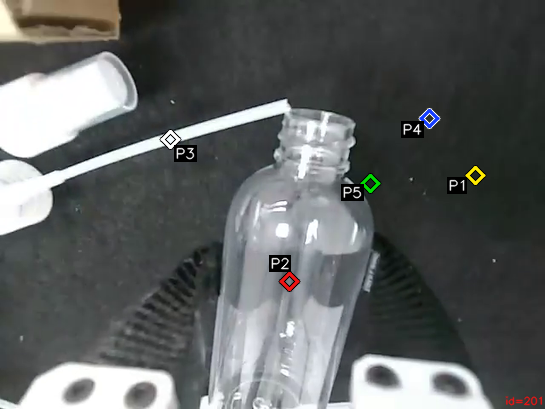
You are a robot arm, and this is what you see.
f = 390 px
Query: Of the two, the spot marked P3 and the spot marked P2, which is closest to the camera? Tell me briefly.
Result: The spot marked P2 is nearer.
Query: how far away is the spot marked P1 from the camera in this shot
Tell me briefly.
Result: That's 13.6 cm.
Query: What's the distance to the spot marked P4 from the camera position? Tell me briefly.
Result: It's roughly 13.0 cm from the lens.
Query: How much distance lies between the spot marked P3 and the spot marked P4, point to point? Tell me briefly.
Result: 8.9 cm
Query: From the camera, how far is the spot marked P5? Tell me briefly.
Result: 13.9 cm from the camera.
